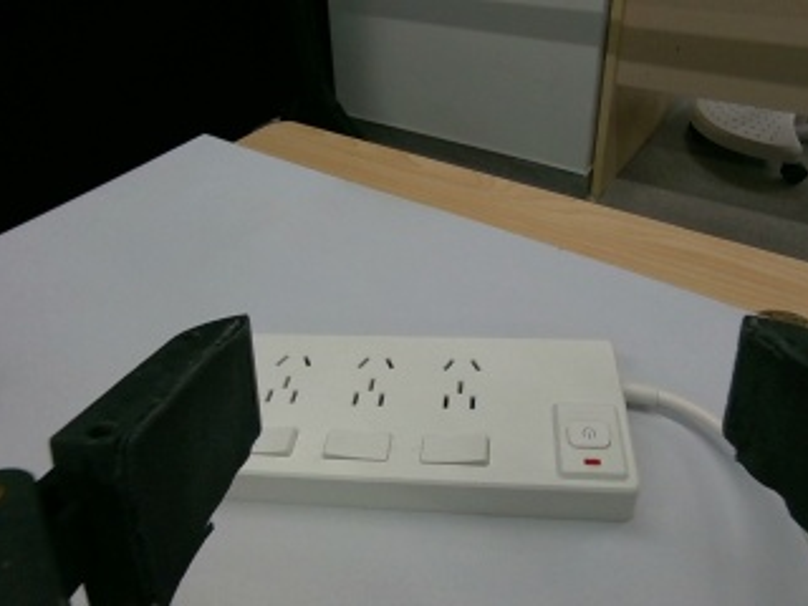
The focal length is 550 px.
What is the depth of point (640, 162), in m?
1.687
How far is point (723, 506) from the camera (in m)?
0.238
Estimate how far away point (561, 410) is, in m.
0.250
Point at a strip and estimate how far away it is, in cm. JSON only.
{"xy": [438, 422], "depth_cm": 25.2}
